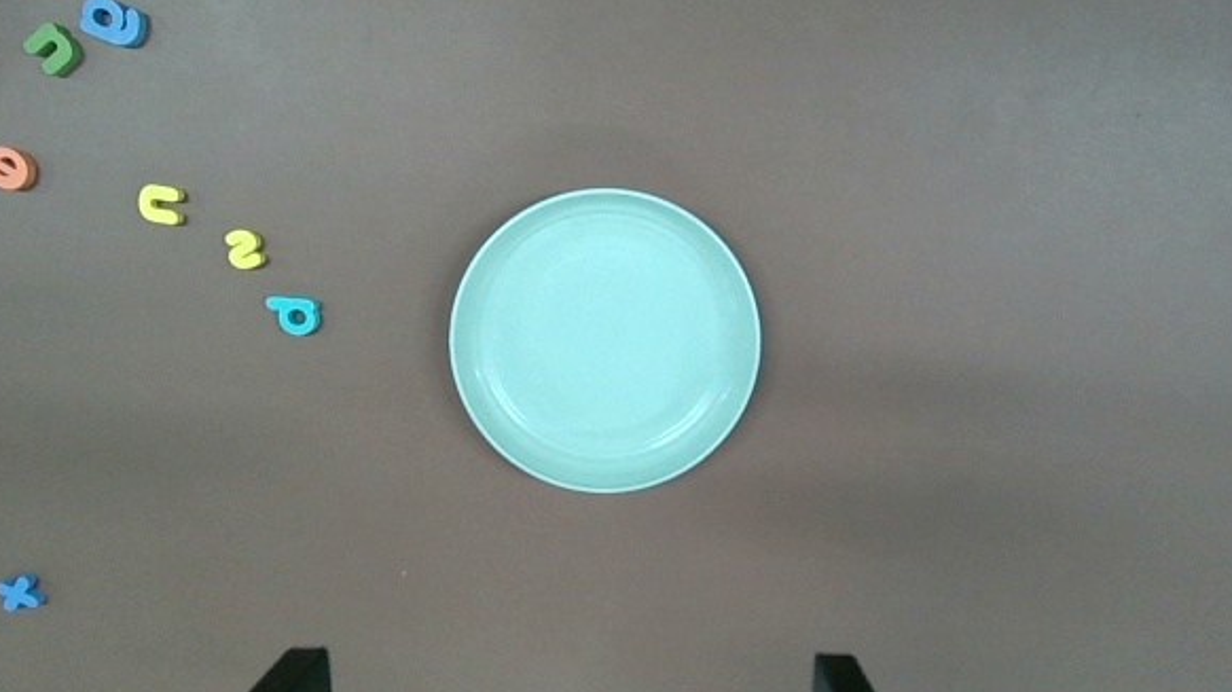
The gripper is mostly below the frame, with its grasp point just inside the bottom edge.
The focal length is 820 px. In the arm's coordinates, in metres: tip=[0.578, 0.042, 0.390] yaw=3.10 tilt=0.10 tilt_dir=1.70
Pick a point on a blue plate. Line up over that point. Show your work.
Blue plate: pixel (608, 318)
Spot straight below the gripper: (601, 340)
Gap right in the picture ≈ 0.005 m
Gap up in the picture ≈ 0.015 m
Picture right, in the arm's axes = (cos(yaw), sin(yaw)) = (cos(3.10), sin(3.10)) = (-0.999, 0.042)
Picture up, in the arm's axes = (-sin(yaw), cos(yaw)) = (-0.042, -0.999)
Move = gap right × picture right + gap up × picture up = 0.005 × (-0.999, 0.042) + 0.015 × (-0.042, -0.999) = (-0.006, -0.015) m
Target = tip + move = (0.578, 0.042) + (-0.006, -0.015) = (0.572, 0.027) m
Distance to move = √((-0.006)² + (-0.015)²) = 0.016 m
Already lined up (within 0.02 m)? 0.016 < 0.02, so yes
